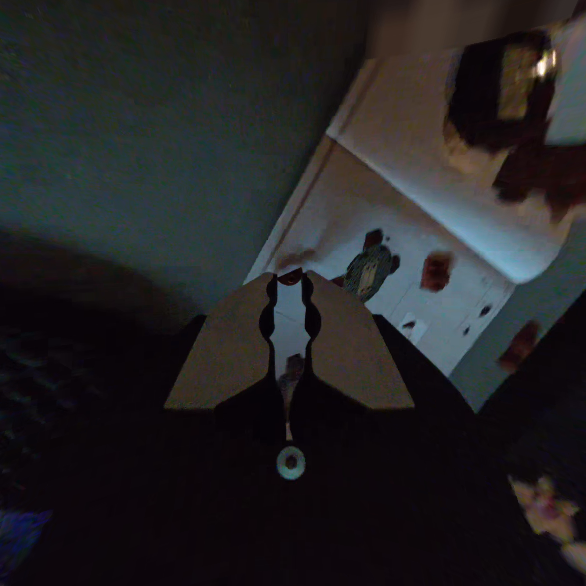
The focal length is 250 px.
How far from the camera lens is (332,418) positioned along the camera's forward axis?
0.073 meters

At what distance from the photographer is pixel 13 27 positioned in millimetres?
101

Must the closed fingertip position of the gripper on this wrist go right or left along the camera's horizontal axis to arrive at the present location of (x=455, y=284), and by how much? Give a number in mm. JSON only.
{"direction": "right", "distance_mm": 117}

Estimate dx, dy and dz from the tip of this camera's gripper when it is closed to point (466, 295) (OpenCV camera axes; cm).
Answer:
(12.8, 1.3, 3.6)

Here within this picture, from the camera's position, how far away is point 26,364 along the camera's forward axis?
0.402 feet

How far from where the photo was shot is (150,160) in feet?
0.404

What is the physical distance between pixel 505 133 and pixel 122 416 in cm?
22.6

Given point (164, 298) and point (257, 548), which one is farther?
point (164, 298)

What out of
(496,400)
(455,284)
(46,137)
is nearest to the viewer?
(46,137)

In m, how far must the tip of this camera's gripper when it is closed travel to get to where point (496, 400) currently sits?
0.209

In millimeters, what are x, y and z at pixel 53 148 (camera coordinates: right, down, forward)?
(-112, -68, 115)

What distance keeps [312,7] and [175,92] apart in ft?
0.254

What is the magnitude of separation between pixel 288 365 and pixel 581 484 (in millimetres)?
190

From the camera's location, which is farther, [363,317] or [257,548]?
[363,317]

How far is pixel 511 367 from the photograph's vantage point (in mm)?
203

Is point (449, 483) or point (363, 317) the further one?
point (363, 317)

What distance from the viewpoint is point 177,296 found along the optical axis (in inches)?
5.67

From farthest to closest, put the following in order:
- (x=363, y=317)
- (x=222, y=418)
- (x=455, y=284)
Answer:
(x=455, y=284)
(x=363, y=317)
(x=222, y=418)

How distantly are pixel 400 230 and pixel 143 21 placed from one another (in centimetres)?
16.4

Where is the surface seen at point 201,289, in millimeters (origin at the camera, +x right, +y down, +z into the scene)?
(-54, -2, 145)

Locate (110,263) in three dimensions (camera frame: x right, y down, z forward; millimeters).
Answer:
(-99, -16, 133)

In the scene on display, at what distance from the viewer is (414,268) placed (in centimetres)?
16.6

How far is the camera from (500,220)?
0.161m

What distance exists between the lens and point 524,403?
19.0cm

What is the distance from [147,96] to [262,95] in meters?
0.054

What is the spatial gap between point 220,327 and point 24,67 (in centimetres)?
14.2

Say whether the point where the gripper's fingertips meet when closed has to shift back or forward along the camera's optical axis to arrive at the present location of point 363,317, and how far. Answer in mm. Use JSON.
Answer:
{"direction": "back", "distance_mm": 50}
